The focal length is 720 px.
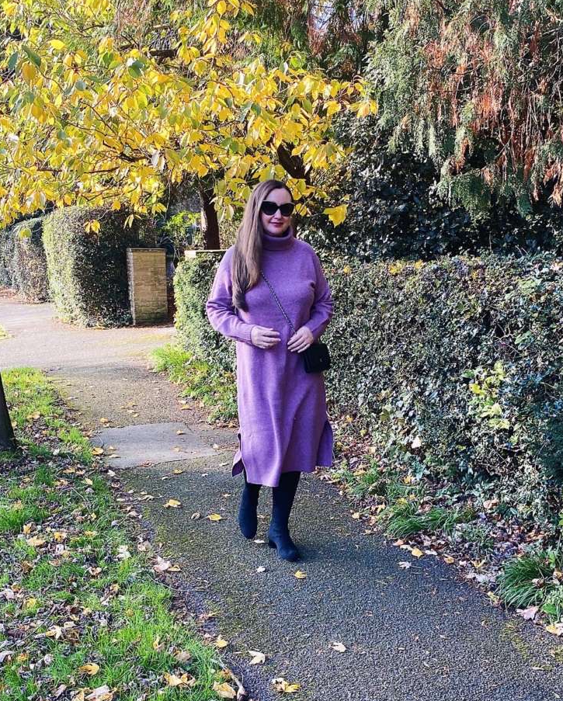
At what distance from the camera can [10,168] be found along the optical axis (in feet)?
25.3

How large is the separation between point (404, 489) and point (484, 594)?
120cm

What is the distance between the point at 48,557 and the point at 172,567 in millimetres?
709

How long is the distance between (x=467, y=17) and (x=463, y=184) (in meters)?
1.38

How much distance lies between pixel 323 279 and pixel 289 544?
1.47 meters

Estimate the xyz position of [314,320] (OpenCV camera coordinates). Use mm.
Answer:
(174, -157, 3792)

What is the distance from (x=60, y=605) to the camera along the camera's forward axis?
3543 millimetres

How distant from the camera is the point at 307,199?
842cm

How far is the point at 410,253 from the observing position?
755 cm

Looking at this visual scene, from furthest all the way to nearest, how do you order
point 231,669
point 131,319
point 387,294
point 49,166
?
point 131,319 → point 49,166 → point 387,294 → point 231,669

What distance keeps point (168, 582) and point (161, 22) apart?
6816mm

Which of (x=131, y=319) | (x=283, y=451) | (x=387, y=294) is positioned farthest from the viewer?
(x=131, y=319)

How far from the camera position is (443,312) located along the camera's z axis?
4506mm

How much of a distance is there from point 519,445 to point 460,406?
569 mm

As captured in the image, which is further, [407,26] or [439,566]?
[407,26]

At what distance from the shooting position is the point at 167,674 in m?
2.88

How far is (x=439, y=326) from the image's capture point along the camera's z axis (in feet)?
14.9

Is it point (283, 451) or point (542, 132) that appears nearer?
point (283, 451)

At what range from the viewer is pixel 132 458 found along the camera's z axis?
603 cm

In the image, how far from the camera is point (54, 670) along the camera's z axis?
9.73 ft

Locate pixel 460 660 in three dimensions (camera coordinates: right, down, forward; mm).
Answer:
(760, 1318, 3006)

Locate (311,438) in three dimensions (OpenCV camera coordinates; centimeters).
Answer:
(16, 47, 382)

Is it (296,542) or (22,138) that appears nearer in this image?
(296,542)
